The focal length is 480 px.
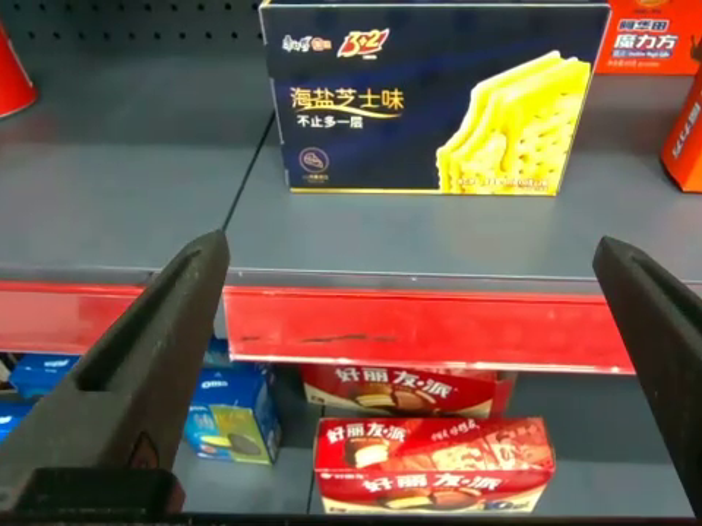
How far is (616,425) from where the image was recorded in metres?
0.59

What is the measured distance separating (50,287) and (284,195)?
5.39 inches

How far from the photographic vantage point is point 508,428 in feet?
1.65

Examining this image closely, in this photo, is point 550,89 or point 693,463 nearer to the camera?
point 693,463

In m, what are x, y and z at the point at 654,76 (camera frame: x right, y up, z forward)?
(0.273, 0.168, 0.410)

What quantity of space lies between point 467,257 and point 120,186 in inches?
9.06

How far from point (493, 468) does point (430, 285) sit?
1.079 ft

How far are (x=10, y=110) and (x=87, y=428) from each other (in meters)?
0.43

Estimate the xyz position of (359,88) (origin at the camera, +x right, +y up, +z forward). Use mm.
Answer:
(5, 93, 254)

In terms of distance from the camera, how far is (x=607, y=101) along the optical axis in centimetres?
37.8

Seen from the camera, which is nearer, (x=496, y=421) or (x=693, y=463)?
(x=693, y=463)

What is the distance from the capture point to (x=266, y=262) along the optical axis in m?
0.26

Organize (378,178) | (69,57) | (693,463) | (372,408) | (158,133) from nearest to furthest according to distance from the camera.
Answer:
(693,463)
(378,178)
(158,133)
(69,57)
(372,408)

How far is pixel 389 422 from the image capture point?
0.52 metres

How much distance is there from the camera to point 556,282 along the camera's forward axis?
0.23 meters

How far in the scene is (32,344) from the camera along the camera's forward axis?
0.903 ft

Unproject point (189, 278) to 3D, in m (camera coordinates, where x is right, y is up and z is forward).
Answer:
(-0.034, -0.003, 0.102)

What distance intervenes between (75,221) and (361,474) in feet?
1.17

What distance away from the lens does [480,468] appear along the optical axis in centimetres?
48.2

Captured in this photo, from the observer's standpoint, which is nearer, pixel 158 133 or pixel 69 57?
pixel 158 133

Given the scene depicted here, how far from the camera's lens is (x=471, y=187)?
0.29 metres

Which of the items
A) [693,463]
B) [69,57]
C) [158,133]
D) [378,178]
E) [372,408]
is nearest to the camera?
[693,463]

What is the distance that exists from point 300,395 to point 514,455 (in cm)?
28.1
